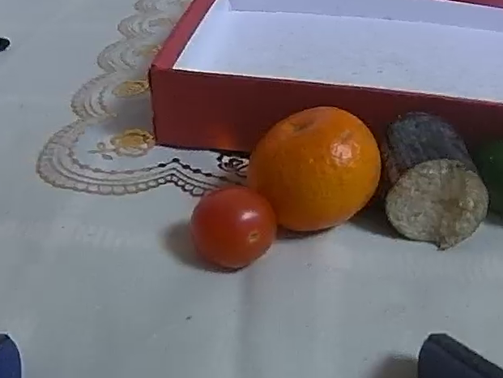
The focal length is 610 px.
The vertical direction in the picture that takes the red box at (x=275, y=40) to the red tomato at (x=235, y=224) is down.
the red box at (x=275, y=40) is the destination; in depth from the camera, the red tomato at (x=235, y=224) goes farther
